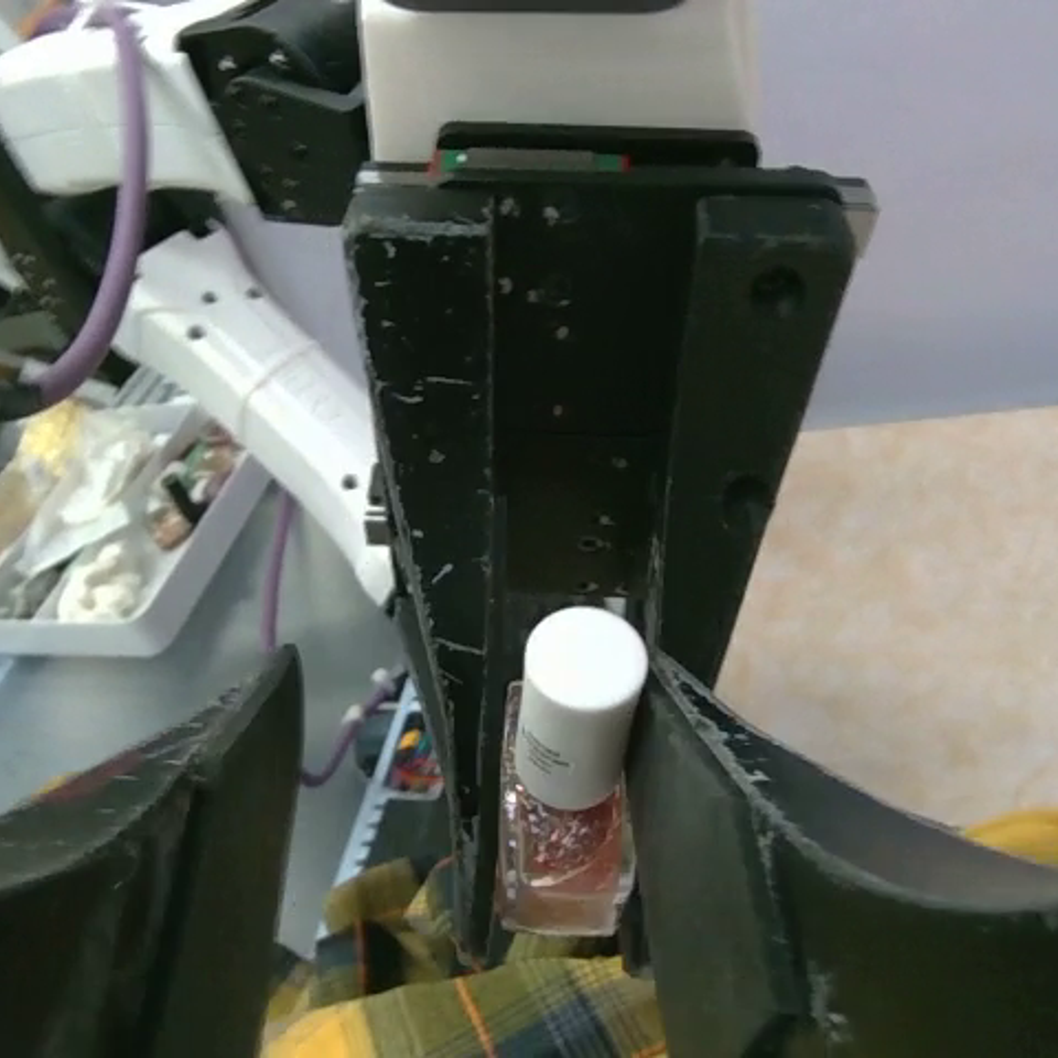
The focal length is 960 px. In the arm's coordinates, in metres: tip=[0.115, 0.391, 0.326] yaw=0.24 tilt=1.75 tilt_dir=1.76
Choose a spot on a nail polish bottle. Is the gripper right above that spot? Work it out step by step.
Nail polish bottle: pixel (563, 849)
Spot straight below the gripper: (470, 681)
Offset right in the image ≈ 0.010 m
Offset up in the image ≈ -0.022 m
Image right, in the arm's axes = (cos(yaw), sin(yaw)) = (cos(0.24), sin(0.24)) = (0.971, 0.238)
Image up, in the arm's axes = (-sin(yaw), cos(yaw)) = (-0.238, 0.971)
Move = offset right · image right + offset up · image up = 0.010 · (0.971, 0.238) + (-0.022) · (-0.238, 0.971) = (0.015, -0.019) m
New position = tip + move = (0.115, 0.391) + (0.015, -0.019) = (0.130, 0.372) m
Distance to move = √(0.015² + (-0.019)²) = 0.024 m
Lined up (within 0.02 m)? 0.024 ≥ 0.02, so no
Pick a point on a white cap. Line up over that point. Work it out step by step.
White cap: pixel (583, 660)
Spot straight below the gripper: (470, 681)
Offset right in the image ≈ 0.021 m
Offset up in the image ≈ -0.019 m (measured in the arm's xy plane; from this camera angle, the point appears above the landing spot)
Image right, in the arm's axes = (cos(yaw), sin(yaw)) = (cos(0.24), sin(0.24)) = (0.971, 0.238)
Image up, in the arm's axes = (-sin(yaw), cos(yaw)) = (-0.238, 0.971)
Move = offset right · image right + offset up · image up = 0.021 · (0.971, 0.238) + (-0.019) · (-0.238, 0.971) = (0.025, -0.013) m
New position = tip + move = (0.115, 0.391) + (0.025, -0.013) = (0.140, 0.378) m
Distance to move = √(0.025² + (-0.013)²) = 0.028 m
Lined up before the move (within 0.02 m)? 0.028 ≥ 0.02, so no
